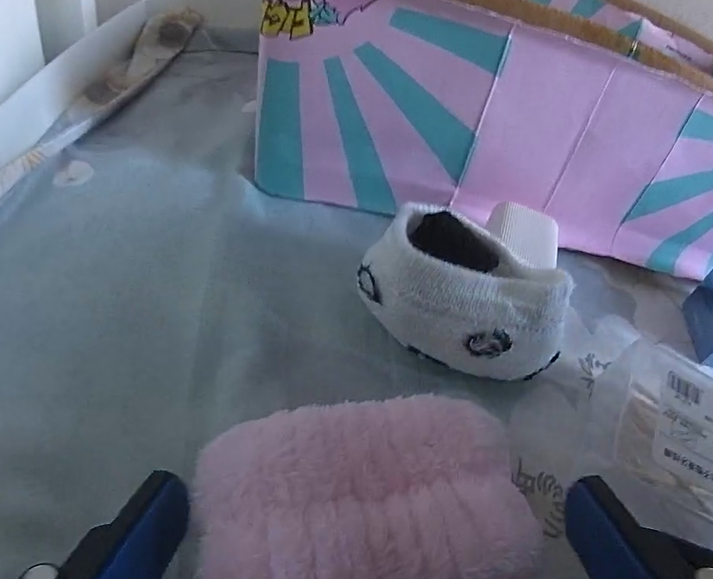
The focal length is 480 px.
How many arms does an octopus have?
An octopus has eight arms.
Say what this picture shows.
A rolled-up sock and a fluffy item lie on a cloth-covered surface, with a striped cardboard box behind them and clear plastic packaging to the right.
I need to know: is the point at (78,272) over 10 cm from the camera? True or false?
True
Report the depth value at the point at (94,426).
14.5 cm
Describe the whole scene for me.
The view looks across a surface covered with a greyish cloth, with two gripper fingers showing at the bottom edge. A fluffy item sits between the fingers, and a balled-up pale sock with dark markings is just beyond it. A patterned cardboard box stands at the back, and clear plastic packaging with a label lies on the right.
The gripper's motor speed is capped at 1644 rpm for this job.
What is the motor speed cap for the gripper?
The gripper's motor speed is capped at 1644 rpm.
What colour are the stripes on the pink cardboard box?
The stripes on the box are teal.
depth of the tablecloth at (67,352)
16.2 cm
